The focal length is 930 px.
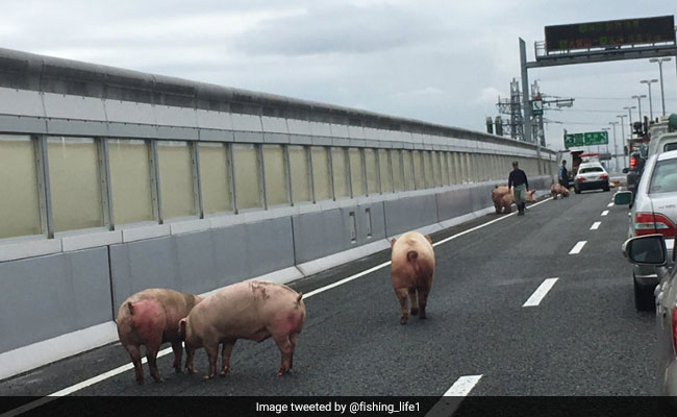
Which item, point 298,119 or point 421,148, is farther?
point 421,148

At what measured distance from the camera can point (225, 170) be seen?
15805 mm

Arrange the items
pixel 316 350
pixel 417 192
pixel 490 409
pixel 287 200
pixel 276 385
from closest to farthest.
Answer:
pixel 490 409
pixel 276 385
pixel 316 350
pixel 287 200
pixel 417 192

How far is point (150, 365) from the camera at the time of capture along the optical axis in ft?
25.1

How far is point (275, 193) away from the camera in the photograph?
1783 cm

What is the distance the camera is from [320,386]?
7055 mm

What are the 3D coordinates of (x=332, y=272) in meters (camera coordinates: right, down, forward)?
(-0.11, 1.18, 17.06)

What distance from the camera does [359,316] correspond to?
10.9m

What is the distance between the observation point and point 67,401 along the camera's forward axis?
7285 mm

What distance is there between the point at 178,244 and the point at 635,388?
7.69 meters

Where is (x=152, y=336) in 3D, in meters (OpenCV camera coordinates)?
(-1.52, 1.04, 7.57)

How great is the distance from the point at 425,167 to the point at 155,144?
19045 mm

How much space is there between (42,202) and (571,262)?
8.94 metres

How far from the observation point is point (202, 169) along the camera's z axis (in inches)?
588

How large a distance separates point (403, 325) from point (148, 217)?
15.4 feet

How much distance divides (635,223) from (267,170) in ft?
30.5

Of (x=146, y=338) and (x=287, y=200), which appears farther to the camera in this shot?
(x=287, y=200)

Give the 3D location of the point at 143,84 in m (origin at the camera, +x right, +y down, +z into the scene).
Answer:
(-2.67, -1.69, 12.70)

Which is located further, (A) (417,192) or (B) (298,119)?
(A) (417,192)

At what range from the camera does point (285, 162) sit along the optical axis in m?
18.6

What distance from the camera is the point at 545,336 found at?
8.77m

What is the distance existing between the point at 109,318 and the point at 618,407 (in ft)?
21.7

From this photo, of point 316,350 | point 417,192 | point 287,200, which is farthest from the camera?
point 417,192
